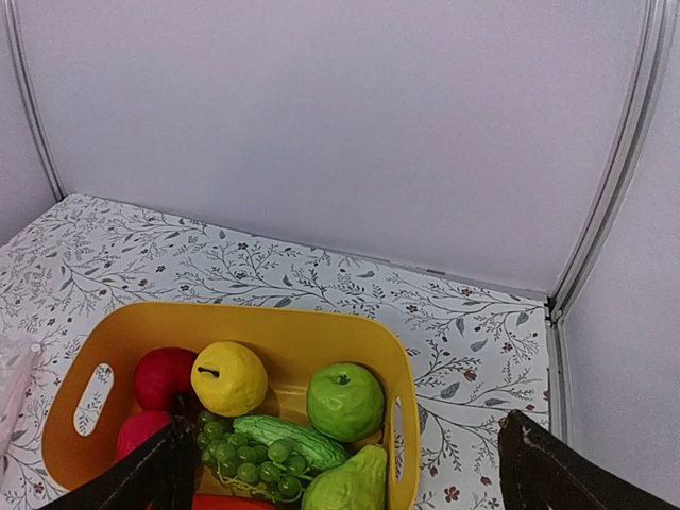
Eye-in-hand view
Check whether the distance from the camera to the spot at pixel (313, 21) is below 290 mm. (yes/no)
no
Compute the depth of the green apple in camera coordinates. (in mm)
roughly 303 mm
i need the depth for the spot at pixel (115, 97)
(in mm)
roughly 562 mm
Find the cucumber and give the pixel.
(292, 438)
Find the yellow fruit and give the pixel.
(227, 376)
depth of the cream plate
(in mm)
cream plate not visible
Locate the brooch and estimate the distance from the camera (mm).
no brooch visible
